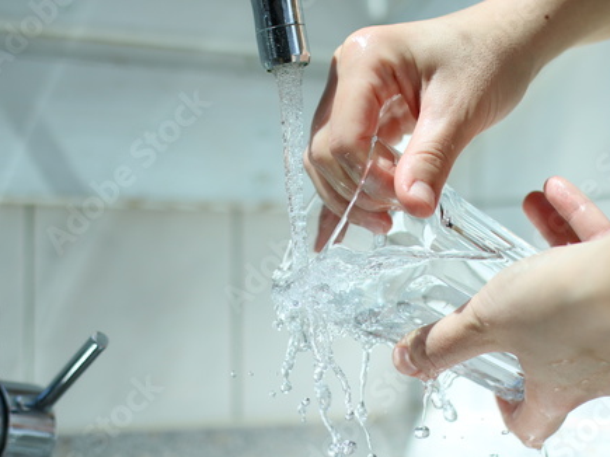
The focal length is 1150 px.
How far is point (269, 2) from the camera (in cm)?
52.9
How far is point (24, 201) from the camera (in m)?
0.846
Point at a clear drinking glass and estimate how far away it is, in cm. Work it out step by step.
Location: (415, 276)
Endpoints: (309, 234), (519, 366)
Apparent size = √((519 − 309)² + (366 − 234)²) = 248 px
Actual size ≈ 12.5 cm
Depth = focal length × actual size / apparent size = 1150 × 12.5 / 248 = 58.0 cm
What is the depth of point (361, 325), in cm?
57.9
